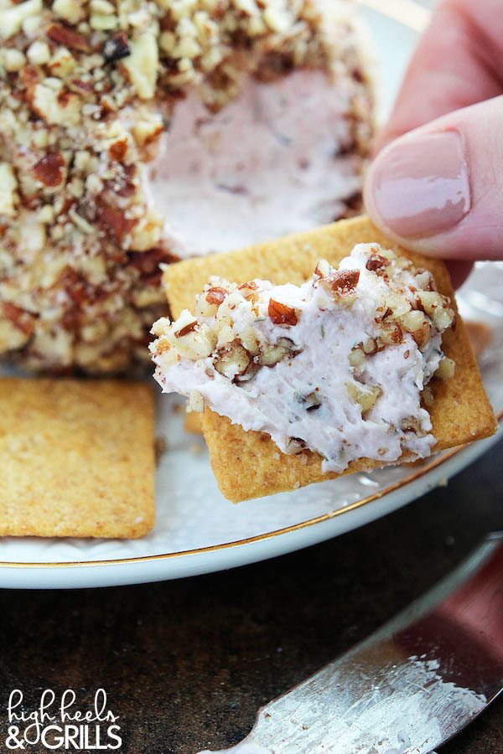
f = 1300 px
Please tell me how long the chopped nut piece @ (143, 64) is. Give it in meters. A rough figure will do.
I make the chopped nut piece @ (143, 64) about 0.01 m.
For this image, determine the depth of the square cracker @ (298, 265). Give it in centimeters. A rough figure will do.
20 cm from the camera.
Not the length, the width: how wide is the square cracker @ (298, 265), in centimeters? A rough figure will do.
Something like 4 cm.
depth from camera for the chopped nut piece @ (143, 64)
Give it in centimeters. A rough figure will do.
I'd say 21 cm.
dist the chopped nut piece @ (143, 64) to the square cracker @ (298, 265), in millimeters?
They're about 42 mm apart.
